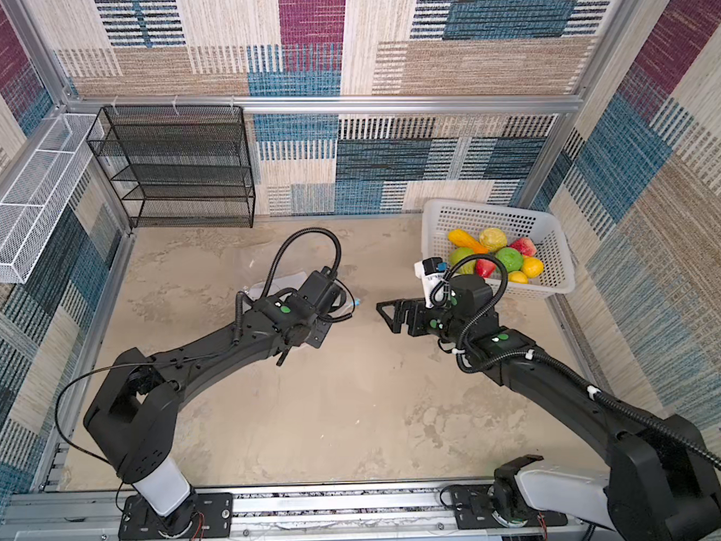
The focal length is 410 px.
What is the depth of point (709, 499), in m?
0.424
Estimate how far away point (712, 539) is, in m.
0.692
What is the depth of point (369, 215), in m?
1.265
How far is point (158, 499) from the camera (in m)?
0.595
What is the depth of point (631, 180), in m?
0.827
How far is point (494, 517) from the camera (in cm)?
73.9
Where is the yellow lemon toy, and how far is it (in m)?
(532, 266), 1.042 m
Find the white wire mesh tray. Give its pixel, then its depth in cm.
(11, 244), 71.9 cm
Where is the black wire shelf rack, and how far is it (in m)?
(170, 166), 1.115 m
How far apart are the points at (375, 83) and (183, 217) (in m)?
0.668
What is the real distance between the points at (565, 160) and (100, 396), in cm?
113.2
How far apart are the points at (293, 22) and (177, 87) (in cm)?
30.1
